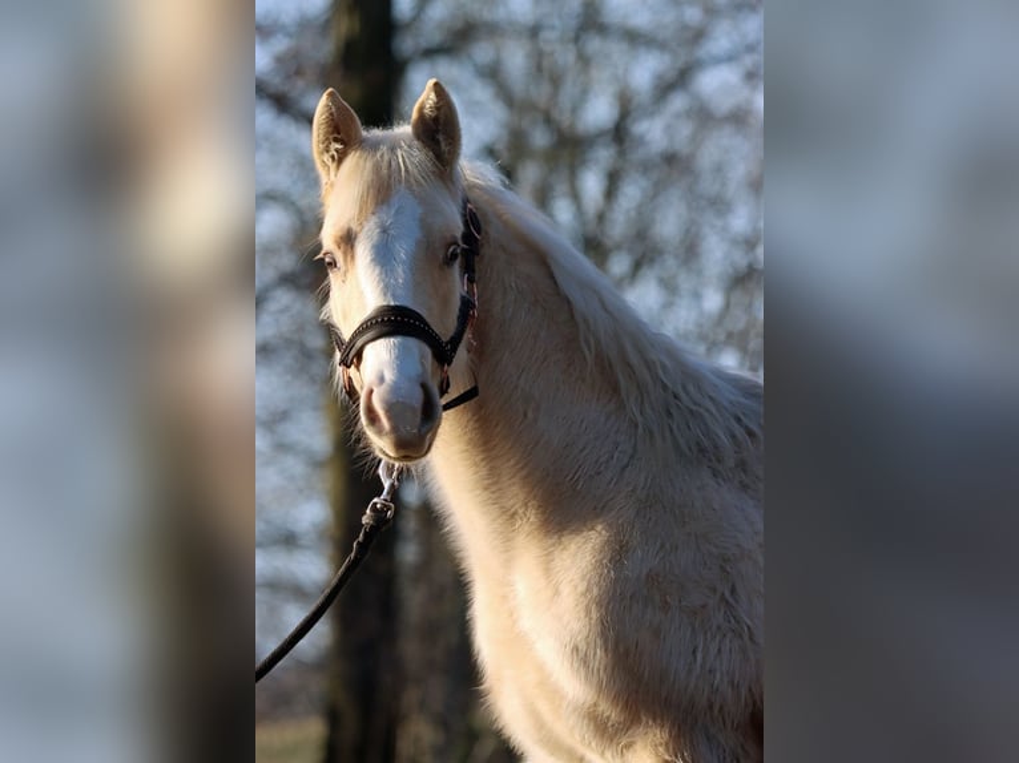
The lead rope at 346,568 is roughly 0.02 meters across.
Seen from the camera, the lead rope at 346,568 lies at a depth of 2.44 meters.
